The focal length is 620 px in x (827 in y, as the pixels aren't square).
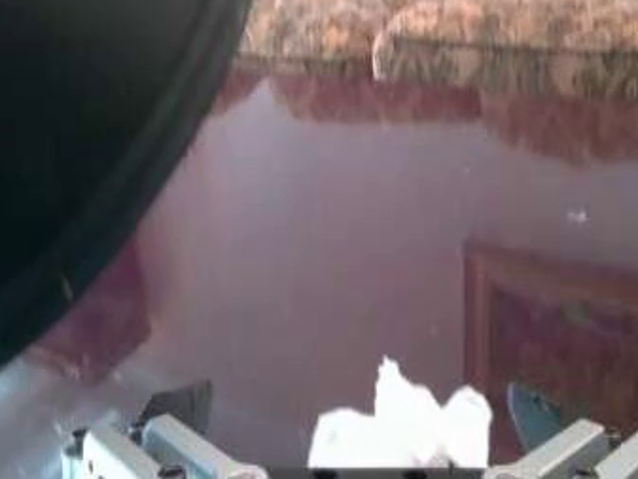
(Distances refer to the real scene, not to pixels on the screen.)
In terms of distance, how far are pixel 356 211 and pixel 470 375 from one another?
19.9 cm

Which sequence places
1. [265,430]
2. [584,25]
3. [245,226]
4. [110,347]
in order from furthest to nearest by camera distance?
1. [584,25]
2. [245,226]
3. [110,347]
4. [265,430]

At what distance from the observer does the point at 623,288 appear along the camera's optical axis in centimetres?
41.7

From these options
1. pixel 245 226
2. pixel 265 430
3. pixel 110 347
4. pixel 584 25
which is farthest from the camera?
pixel 584 25

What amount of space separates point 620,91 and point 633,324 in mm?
673

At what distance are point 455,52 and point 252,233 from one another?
682mm

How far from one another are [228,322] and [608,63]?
788 mm

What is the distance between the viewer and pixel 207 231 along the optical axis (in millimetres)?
539

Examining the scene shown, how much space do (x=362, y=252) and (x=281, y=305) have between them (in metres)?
0.08

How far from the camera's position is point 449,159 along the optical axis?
0.60 meters

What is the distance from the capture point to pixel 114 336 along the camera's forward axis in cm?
43.4

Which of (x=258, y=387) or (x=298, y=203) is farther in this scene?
(x=298, y=203)

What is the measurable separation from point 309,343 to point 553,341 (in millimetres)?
153

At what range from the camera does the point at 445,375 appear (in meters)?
0.37

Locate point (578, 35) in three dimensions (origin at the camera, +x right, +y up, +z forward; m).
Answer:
(0.426, 0.253, 0.995)

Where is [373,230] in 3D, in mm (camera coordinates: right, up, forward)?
(45, 7, 513)

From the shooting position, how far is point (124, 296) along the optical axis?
47.1 cm

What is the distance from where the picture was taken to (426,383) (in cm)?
36.4

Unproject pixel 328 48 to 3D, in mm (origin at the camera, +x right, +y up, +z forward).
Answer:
(19, 293, 1239)

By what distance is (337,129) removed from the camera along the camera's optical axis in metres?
0.69

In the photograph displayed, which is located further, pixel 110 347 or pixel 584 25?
pixel 584 25

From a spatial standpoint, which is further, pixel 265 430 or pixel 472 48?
pixel 472 48

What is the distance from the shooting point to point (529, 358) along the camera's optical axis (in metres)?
0.37
